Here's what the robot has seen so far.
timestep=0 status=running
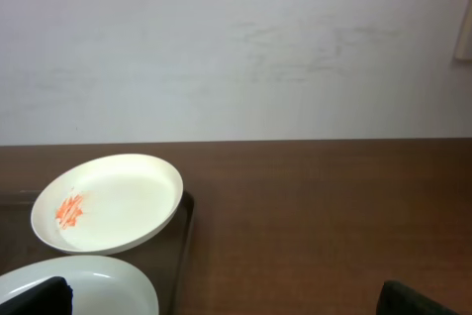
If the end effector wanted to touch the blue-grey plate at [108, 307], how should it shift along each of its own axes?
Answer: 4.2 in left, 6.3 in down, 5.7 in forward
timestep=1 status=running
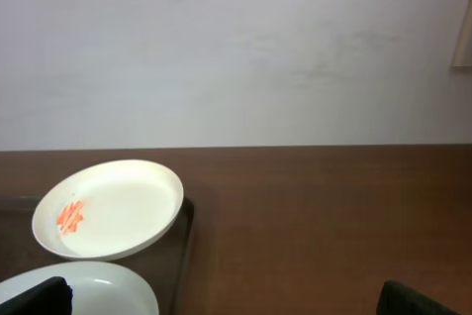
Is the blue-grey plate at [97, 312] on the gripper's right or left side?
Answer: Left
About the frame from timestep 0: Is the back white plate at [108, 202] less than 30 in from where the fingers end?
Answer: Yes
